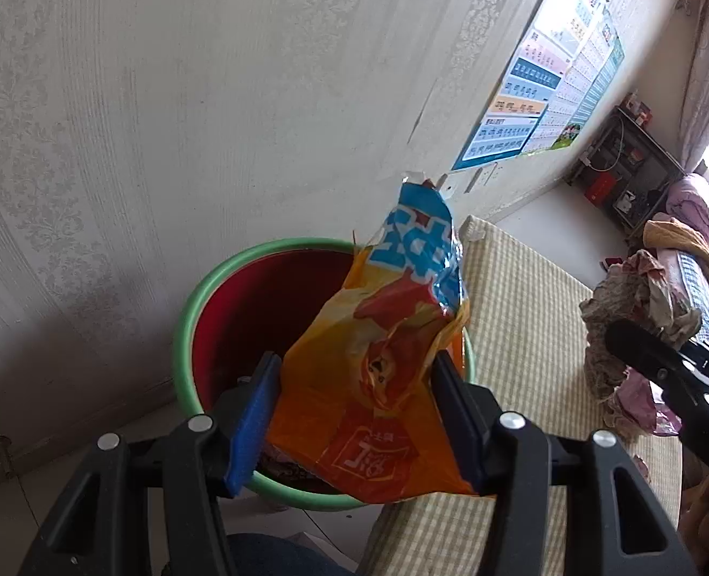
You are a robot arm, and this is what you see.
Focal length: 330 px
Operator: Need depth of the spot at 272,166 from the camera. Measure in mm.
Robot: 345 millimeters
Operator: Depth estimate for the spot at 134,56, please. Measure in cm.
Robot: 15.3 centimeters
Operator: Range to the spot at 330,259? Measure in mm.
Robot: 334 millimeters
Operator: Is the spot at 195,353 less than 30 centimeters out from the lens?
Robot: Yes
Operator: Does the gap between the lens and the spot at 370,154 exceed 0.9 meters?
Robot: No
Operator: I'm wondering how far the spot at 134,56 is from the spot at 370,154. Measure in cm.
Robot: 34.0 centimeters
